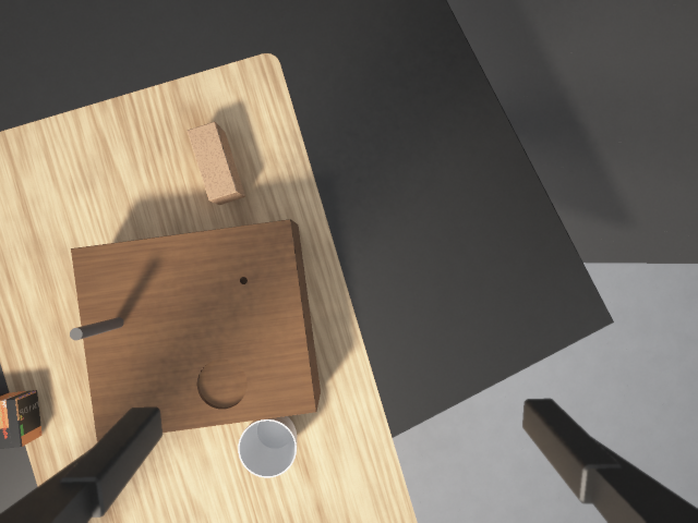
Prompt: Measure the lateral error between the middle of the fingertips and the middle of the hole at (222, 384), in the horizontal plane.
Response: Roughly 12.9cm

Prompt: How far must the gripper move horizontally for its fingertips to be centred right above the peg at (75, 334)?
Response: Roughly 20.1cm

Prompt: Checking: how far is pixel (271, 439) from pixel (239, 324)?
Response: Roughly 13.5cm

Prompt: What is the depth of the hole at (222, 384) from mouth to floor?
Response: Roughly 0.4cm

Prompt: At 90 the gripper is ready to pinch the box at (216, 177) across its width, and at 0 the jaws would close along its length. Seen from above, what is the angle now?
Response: Roughly 73 deg

